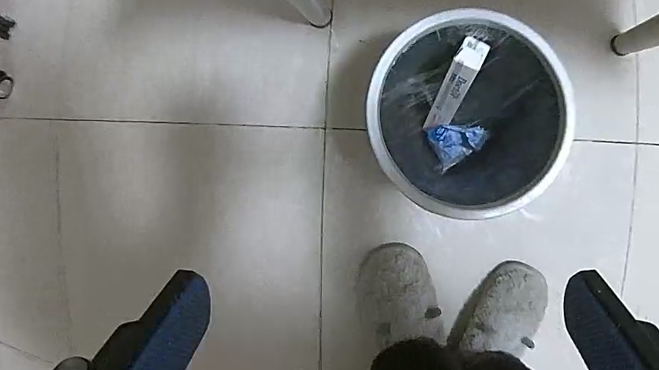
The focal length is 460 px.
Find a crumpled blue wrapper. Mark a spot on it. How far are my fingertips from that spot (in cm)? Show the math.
Where the fingertips would meet: at (380, 256), depth ≈ 13.1 cm
Crumpled blue wrapper: at (458, 146), depth ≈ 67.9 cm
Ahead = object depth - fingertip depth = 67.9 - 13.1 = 54.8 cm
Right of the fingertips ≈ 11.7 cm
Down from the fingertips ≈ -2.3 cm
Distance = √(ahead² + right² + down²) = √(54.8² + 11.7² + (-2.3)²) = 56.1 cm
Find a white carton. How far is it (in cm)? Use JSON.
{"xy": [458, 82], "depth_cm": 56.9}
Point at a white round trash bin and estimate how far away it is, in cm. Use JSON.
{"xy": [390, 152], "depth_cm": 51.3}
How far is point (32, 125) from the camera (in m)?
0.742
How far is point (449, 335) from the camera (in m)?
0.742
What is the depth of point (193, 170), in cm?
74.1
